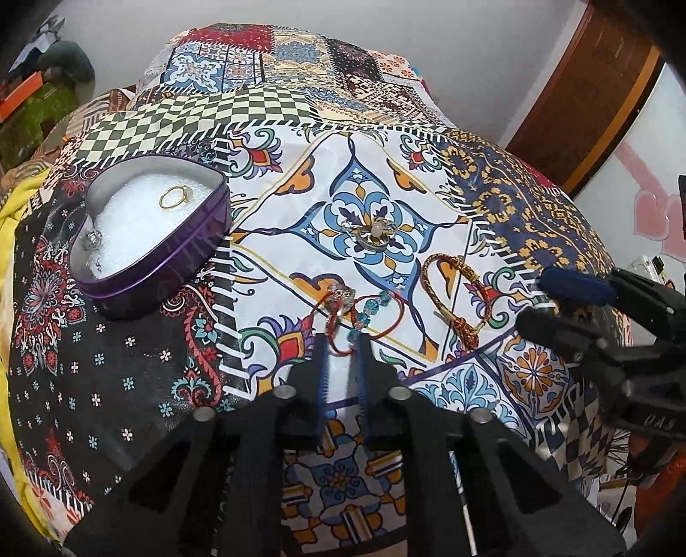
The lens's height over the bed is 4.6 inches.
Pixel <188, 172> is 1.0 inches above the bed.
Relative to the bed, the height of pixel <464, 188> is 0.6 inches.
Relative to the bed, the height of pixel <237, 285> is 0.0 inches.
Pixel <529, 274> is 1.2 inches above the bed.
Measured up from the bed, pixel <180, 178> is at 0.9 inches.
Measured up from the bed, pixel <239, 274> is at 0.0 inches.
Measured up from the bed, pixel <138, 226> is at 0.7 inches.
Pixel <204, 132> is 0.8 inches above the bed.
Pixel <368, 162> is 0.8 inches above the bed.
